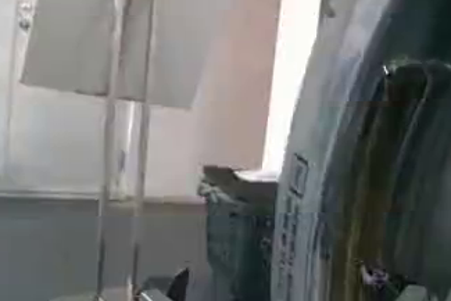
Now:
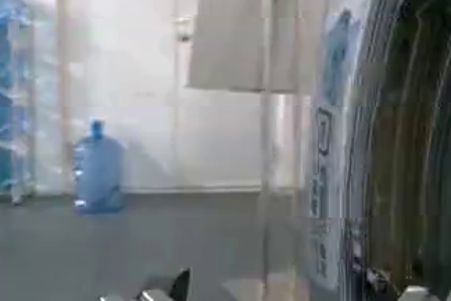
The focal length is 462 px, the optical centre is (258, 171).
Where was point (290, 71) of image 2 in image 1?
[140, 79]
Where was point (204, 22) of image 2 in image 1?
[46, 14]
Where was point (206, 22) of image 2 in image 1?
[47, 14]
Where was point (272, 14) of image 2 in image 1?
[124, 17]
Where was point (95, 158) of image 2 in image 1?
out of view
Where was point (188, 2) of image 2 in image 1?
out of view
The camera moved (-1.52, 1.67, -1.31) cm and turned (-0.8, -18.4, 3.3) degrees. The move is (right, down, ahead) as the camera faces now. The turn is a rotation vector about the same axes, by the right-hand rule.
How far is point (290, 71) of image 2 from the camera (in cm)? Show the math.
Match in image 1: (140, 79)
Lens distortion: small
Corrected for the turn = (140, 79) rotated by (0.8, 18.4, -3.3) degrees = (286, 78)
Disparity in y = 78 - 71 = 7 px, too small to triangulate
Depth ~ 111.7 cm
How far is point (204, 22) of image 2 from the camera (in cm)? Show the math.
Match in image 1: (46, 14)
Lens distortion: small
Corrected for the turn = (46, 14) rotated by (0.8, 18.4, -3.3) degrees = (199, 28)
Disparity in y = 28 - 22 = 6 px, too small to triangulate
Depth ~ 104.8 cm
